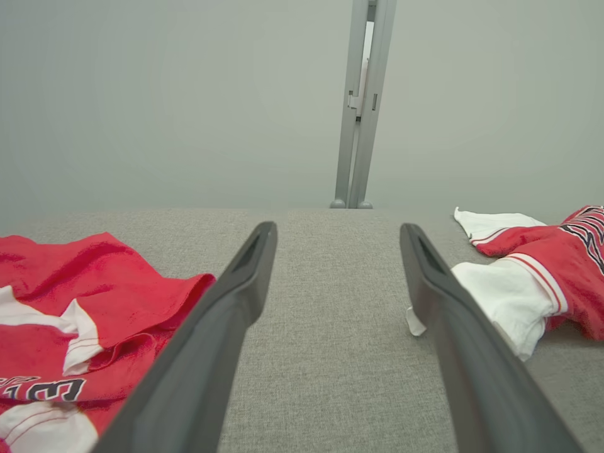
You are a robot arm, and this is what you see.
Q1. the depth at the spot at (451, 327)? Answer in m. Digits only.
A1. 0.067

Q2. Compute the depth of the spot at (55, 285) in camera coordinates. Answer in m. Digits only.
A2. 0.270

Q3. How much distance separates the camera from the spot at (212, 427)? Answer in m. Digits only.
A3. 0.067

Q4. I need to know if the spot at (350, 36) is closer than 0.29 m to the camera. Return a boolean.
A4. false

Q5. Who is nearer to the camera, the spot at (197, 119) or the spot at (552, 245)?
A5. spot at (552, 245)

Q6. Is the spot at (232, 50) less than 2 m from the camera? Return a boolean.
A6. true

